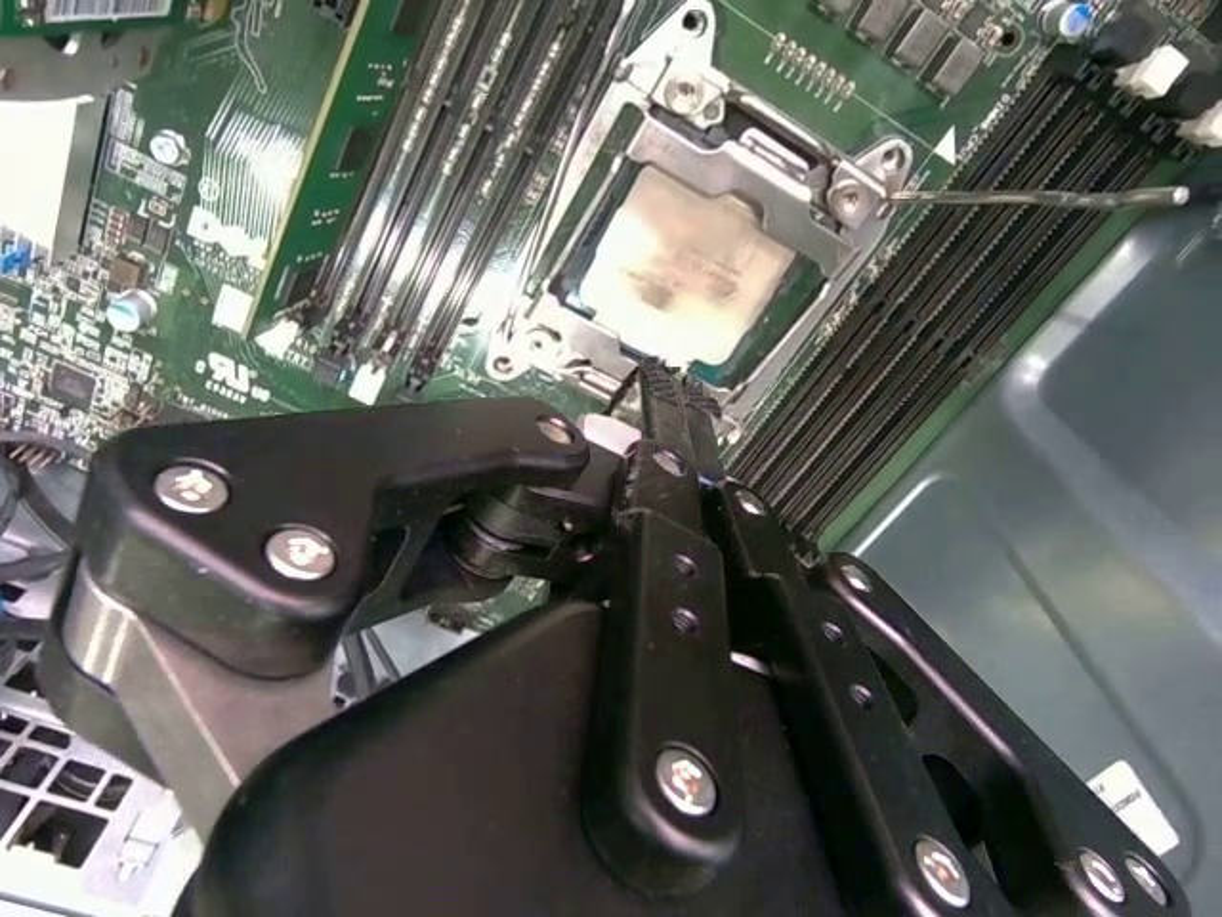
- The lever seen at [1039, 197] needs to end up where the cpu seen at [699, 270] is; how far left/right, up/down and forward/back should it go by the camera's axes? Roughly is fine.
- 5 centimeters left, then 0 centimeters down, then 5 centimeters forward
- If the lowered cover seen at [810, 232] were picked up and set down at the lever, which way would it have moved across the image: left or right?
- right
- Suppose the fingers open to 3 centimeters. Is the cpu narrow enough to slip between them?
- no
